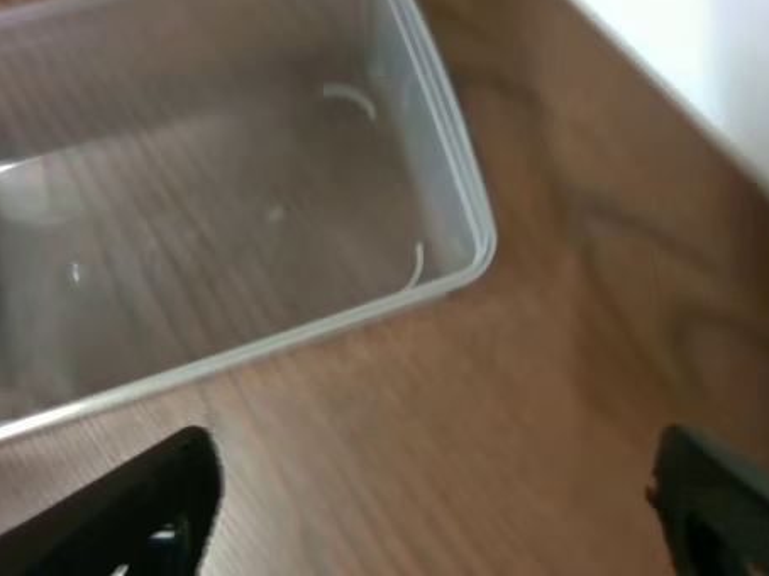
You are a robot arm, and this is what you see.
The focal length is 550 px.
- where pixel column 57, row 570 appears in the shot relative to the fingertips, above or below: below
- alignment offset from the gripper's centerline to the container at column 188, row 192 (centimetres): left by 14.7 and down by 2.5
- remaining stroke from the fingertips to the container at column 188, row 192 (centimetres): 25.1
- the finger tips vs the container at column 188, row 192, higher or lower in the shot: lower
